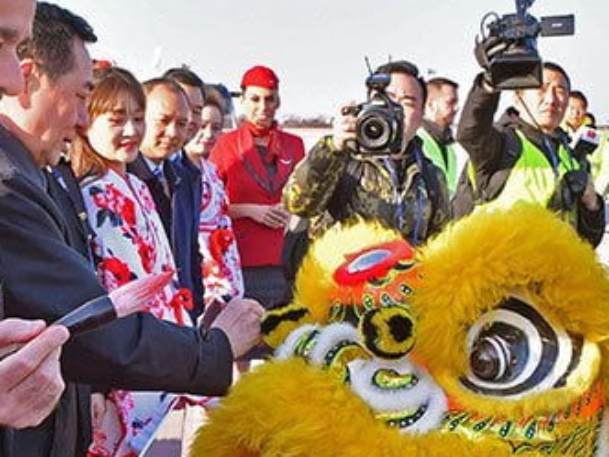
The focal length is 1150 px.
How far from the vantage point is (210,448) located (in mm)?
2004

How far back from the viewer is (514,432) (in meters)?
1.89

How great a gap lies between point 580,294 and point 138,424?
1.58m

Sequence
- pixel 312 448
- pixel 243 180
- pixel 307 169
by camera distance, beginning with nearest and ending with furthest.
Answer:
pixel 312 448 < pixel 307 169 < pixel 243 180

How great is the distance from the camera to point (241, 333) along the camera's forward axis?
90.7 inches

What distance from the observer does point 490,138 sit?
4778 millimetres

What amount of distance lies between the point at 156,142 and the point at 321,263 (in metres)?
2.54

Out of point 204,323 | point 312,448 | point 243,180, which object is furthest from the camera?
point 243,180

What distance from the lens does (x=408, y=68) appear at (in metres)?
5.85

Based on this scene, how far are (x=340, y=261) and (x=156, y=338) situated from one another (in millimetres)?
422

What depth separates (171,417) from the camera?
10.9 feet

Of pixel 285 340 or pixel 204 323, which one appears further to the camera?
pixel 204 323

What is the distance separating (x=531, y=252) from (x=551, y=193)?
3237mm

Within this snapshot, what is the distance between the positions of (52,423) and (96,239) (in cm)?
122

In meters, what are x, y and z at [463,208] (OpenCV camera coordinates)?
(0.69, -0.09, 5.22)

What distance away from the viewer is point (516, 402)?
6.23ft

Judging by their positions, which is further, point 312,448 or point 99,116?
point 99,116

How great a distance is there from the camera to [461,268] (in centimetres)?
193

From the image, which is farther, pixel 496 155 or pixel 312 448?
pixel 496 155

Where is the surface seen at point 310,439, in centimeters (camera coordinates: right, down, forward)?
(1, 33, 186)

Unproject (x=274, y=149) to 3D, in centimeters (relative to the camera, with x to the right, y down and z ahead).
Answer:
(-17, -43, 635)

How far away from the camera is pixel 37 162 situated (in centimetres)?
268

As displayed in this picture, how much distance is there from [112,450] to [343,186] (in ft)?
6.43
